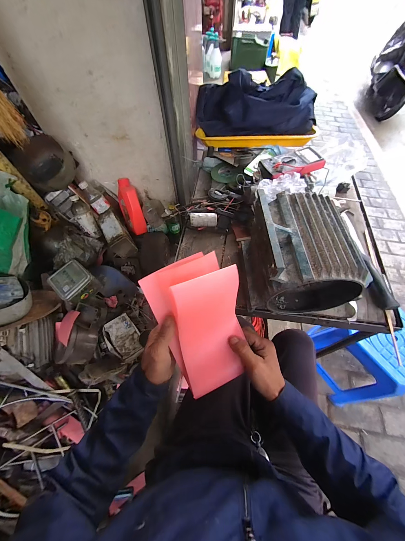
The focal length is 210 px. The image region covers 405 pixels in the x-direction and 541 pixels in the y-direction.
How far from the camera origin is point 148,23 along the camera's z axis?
0.44m

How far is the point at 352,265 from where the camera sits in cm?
32.4

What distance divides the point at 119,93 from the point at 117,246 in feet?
1.59

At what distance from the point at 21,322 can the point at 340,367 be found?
1482mm

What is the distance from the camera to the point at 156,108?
631 mm

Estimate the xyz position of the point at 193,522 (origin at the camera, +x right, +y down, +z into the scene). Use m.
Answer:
(-0.010, 0.265, 0.218)

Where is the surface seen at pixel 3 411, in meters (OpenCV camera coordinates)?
(-0.611, 0.431, 0.634)

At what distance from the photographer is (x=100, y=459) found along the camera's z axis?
30.2cm

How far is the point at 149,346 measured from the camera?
33.3 cm

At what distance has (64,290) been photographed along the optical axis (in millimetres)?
707

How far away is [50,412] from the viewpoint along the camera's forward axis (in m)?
0.70

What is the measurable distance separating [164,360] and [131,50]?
29.22 inches

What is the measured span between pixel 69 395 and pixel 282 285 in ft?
2.50

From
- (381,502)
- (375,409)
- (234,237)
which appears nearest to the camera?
(381,502)

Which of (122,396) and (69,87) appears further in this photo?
(69,87)

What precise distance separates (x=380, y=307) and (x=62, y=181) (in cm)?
102.3

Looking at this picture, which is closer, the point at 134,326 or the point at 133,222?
the point at 134,326

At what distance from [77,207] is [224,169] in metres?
0.58

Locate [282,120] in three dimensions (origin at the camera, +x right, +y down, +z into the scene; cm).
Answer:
(27.8, -52.1, 72.0)

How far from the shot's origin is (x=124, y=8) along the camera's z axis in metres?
0.47

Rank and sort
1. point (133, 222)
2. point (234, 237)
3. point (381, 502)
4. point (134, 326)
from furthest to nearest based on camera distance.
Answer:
1. point (133, 222)
2. point (134, 326)
3. point (234, 237)
4. point (381, 502)

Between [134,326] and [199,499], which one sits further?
[134,326]

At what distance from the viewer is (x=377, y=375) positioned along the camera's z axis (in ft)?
2.56
